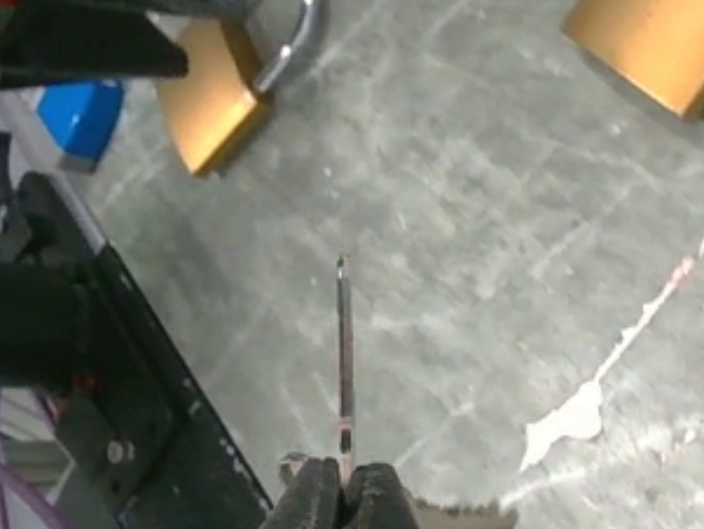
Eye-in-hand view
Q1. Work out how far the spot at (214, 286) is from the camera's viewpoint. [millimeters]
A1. Depth: 464 millimeters.

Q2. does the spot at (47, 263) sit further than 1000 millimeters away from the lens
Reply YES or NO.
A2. NO

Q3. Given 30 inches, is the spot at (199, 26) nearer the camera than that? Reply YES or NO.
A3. YES

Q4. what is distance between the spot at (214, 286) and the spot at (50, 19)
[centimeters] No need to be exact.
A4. 13 centimeters or so.

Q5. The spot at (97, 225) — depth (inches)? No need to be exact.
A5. Its depth is about 21 inches.

